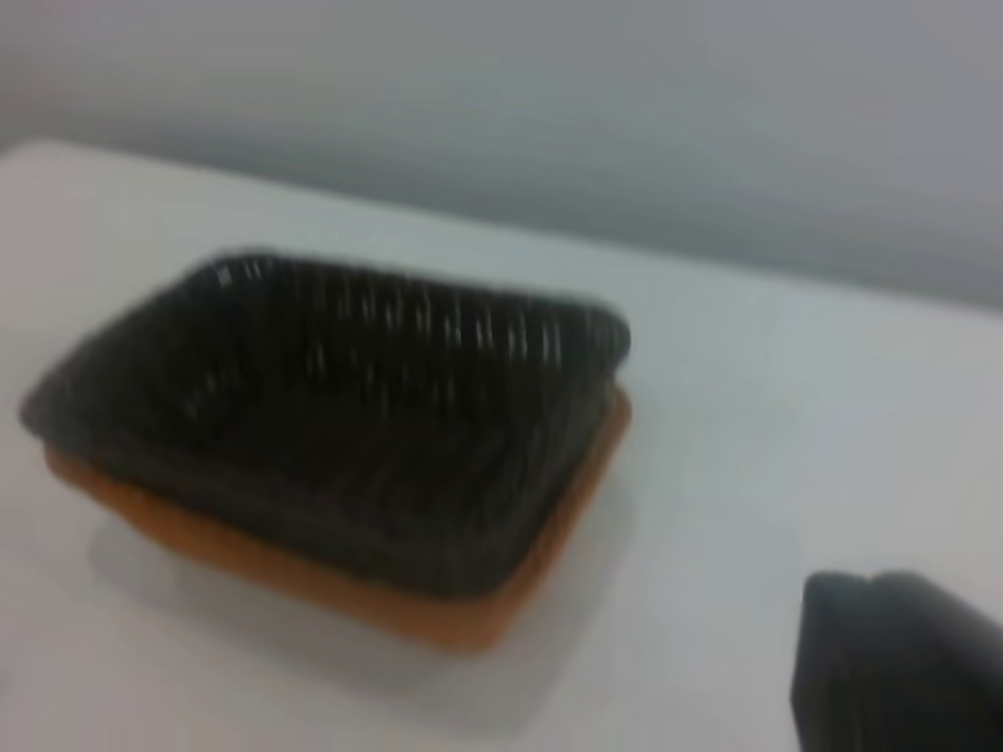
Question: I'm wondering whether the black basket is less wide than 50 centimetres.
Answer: Yes.

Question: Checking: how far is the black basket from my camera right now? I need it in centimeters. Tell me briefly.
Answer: The black basket sits about 60.7 centimetres away.

